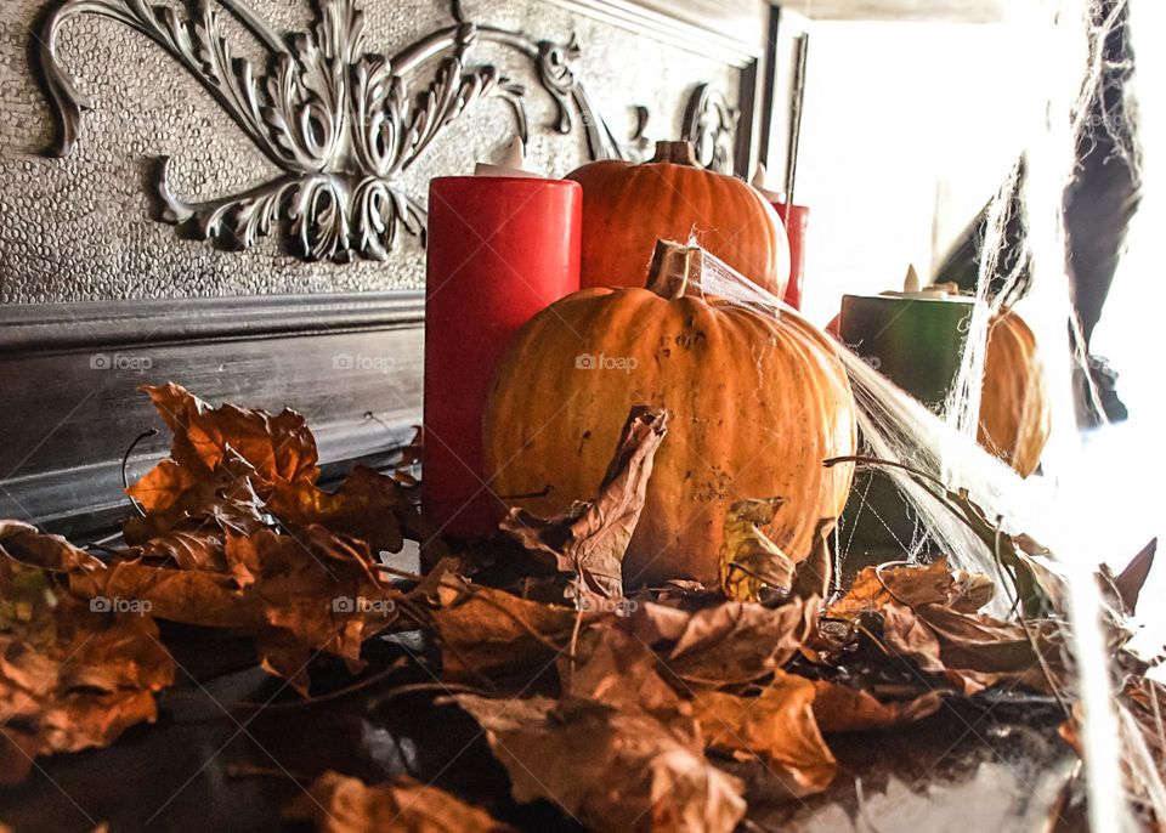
> What is the true 3D distance from the red pillar candle at (481, 317) to the green pillar candle at (918, 370)?
Roughly 23.8 centimeters
> What is the true 3D distance from the large orange pumpkin at (709, 400) to the smaller orange pumpkin at (674, 217)?
Roughly 18.0 centimeters
> What is the true 3D distance from the surface at (43, 669) to the surface at (16, 73)?
Roughly 35.4 centimeters
> What is the true 3D distance from the surface at (241, 179) to the surface at (356, 37)?
Roughly 13.5 centimeters
